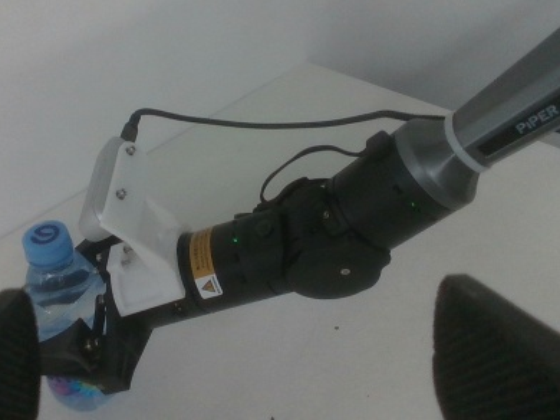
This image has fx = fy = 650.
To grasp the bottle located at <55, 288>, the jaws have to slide left.
